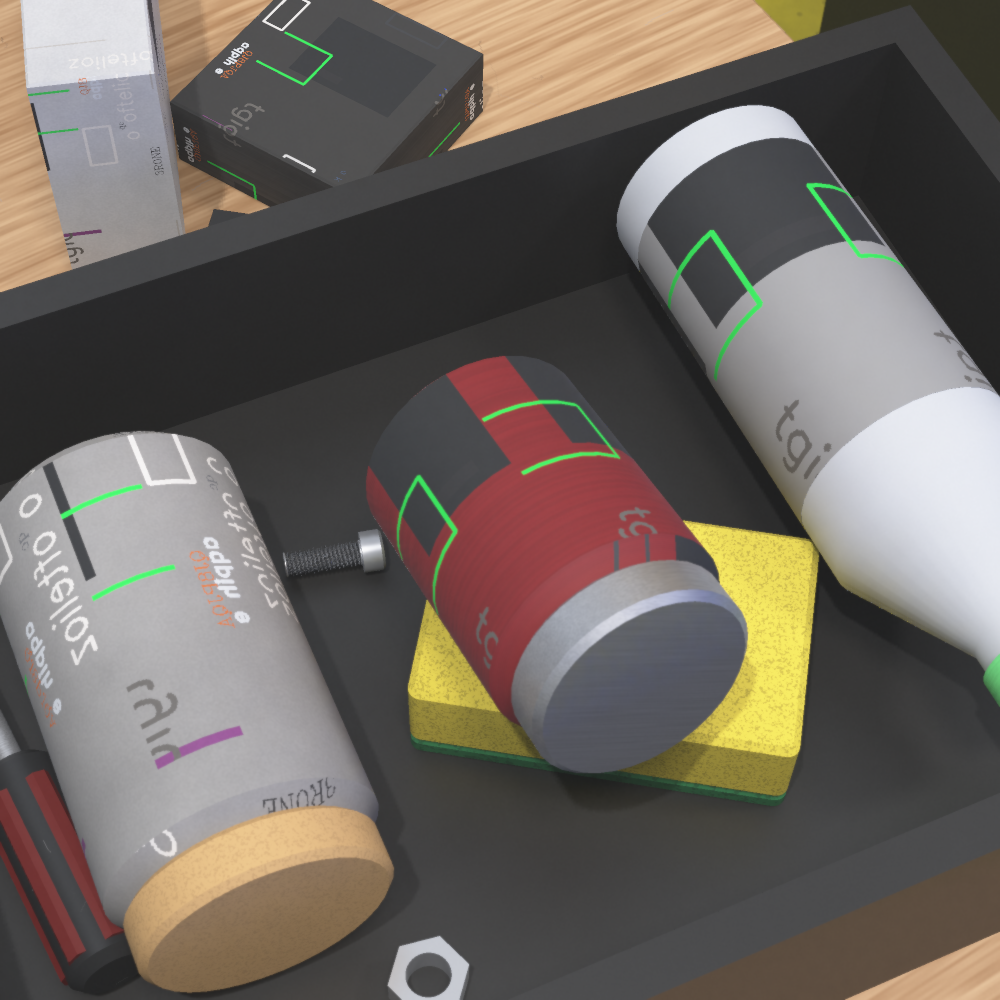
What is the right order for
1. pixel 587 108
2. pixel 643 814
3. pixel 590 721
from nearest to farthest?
pixel 590 721
pixel 643 814
pixel 587 108

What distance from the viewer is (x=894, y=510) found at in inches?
21.58

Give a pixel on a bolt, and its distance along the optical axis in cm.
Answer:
(338, 556), 61.5 cm

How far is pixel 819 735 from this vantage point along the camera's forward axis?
1.950ft

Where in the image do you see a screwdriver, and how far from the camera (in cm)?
(56, 873), 54.2 cm

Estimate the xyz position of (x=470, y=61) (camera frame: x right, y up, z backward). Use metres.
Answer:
(-0.010, 0.149, -0.701)

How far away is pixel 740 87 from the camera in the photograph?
0.634m

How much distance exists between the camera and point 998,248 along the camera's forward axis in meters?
0.629

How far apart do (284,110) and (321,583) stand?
171 mm

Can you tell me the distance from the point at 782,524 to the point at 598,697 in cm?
15.6

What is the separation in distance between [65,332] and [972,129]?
0.914 ft

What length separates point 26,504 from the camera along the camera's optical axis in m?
0.549

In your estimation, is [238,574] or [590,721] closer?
[590,721]

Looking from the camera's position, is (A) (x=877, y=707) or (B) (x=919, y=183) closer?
(A) (x=877, y=707)

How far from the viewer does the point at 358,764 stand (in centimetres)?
52.9

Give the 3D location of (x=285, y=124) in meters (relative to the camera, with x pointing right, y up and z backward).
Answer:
(-0.071, 0.125, -0.684)

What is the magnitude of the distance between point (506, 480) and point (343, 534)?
0.128 m

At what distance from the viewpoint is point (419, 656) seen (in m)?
0.568

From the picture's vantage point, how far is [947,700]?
601 millimetres
